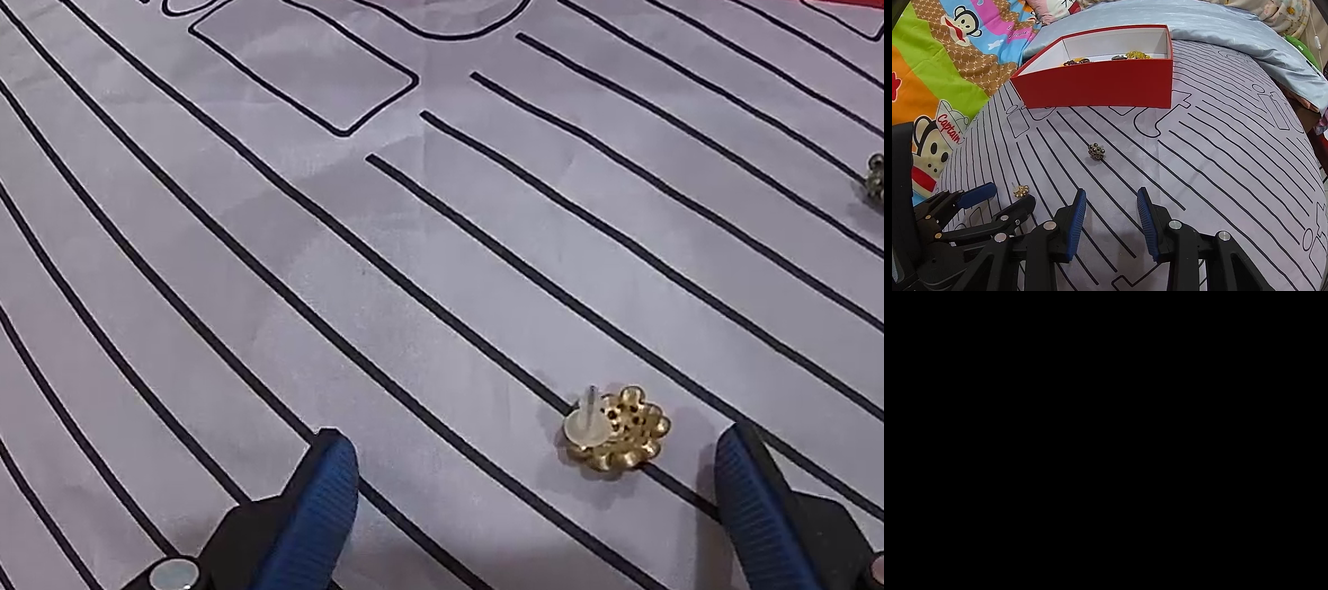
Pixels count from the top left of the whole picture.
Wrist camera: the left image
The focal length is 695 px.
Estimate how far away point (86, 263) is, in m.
0.145
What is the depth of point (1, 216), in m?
0.152
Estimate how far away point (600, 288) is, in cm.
14.4
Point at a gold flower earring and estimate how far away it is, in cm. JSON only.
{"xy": [617, 430], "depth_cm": 12.3}
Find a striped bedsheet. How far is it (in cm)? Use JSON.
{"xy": [81, 244], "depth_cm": 14.8}
